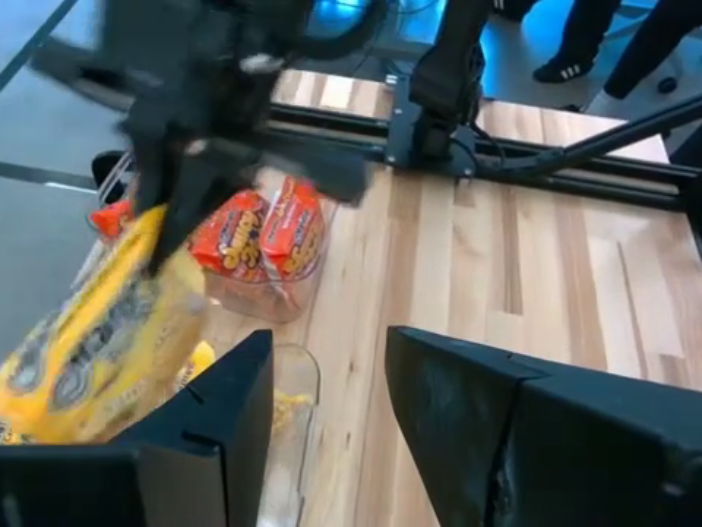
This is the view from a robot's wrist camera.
[INFO] remaining stroke from the jaw tips to the yellow Maruchan packet at (98, 344): 10.0 cm.
[INFO] sideways move to the yellow Maruchan packet at (98, 344): Left by 9.8 cm.
